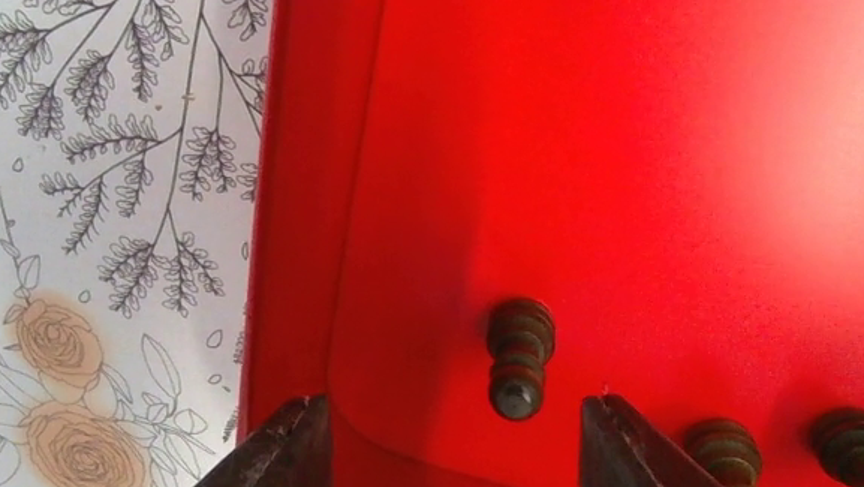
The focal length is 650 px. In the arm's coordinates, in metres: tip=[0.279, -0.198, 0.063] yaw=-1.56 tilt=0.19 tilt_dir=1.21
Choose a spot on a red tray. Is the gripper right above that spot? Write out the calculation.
Red tray: at (670, 99)
Spot straight below the gripper: (494, 267)
Offset right in the picture ≈ 0.033 m
Offset up in the picture ≈ 0.039 m
Picture right, in the arm's axes = (cos(yaw), sin(yaw)) = (cos(-1.56), sin(-1.56)) = (0.011, -1.000)
Picture up, in the arm's axes = (-sin(yaw), cos(yaw)) = (1.000, 0.011)
Move = offset right × picture right + offset up × picture up = 0.033 × (0.011, -1.000) + 0.039 × (1.000, 0.011) = (0.039, -0.033) m
New position = tip + move = (0.279, -0.198) + (0.039, -0.033) = (0.318, -0.231) m
Distance to move = √(0.039² + (-0.033)²) = 0.051 m
Lined up (within 0.02 m)? 0.051 ≥ 0.02, so no
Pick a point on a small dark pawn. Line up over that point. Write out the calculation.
Small dark pawn: at (855, 448)
Spot straight below the gripper: (494, 267)
Offset right in the picture ≈ 0.078 m
Offset up in the picture ≈ -0.033 m
Picture right, in the arm's axes = (cos(yaw), sin(yaw)) = (cos(-1.56), sin(-1.56)) = (0.011, -1.000)
Picture up, in the arm's axes = (-sin(yaw), cos(yaw)) = (1.000, 0.011)
Move = offset right × picture right + offset up × picture up = 0.078 × (0.011, -1.000) + (-0.033) × (1.000, 0.011) = (-0.032, -0.078) m
New position = tip + move = (0.279, -0.198) + (-0.032, -0.078) = (0.247, -0.276) m
Distance to move = √((-0.032)² + (-0.078)²) = 0.084 m
Lined up before moving (within 0.02 m)? 0.084 ≥ 0.02, so no
